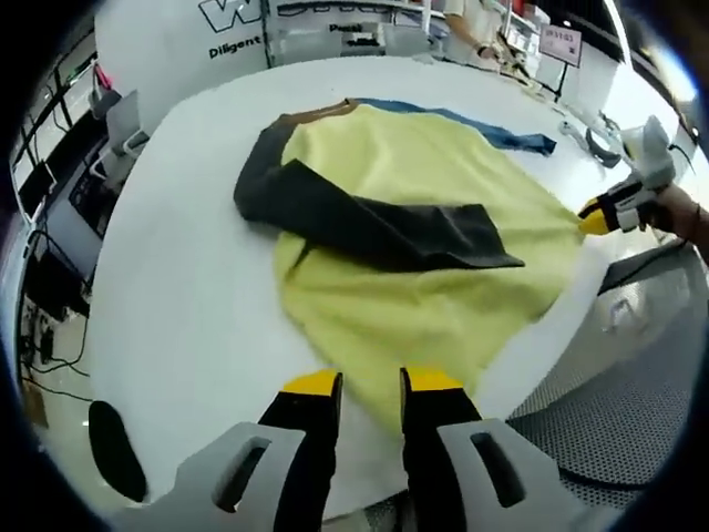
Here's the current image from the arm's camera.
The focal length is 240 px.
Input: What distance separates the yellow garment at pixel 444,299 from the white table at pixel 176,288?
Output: I'd say 223 mm.
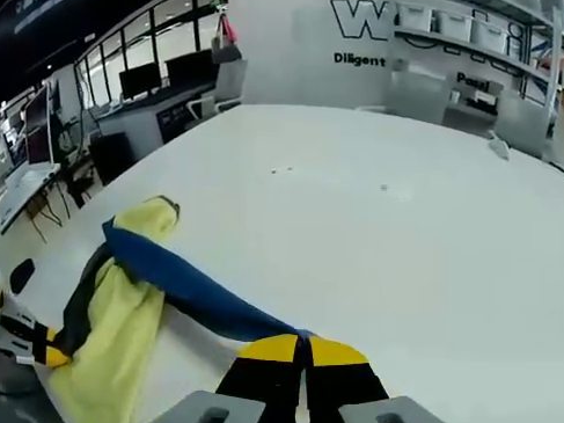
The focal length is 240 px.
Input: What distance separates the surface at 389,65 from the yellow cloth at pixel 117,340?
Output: I'd say 2183 mm.
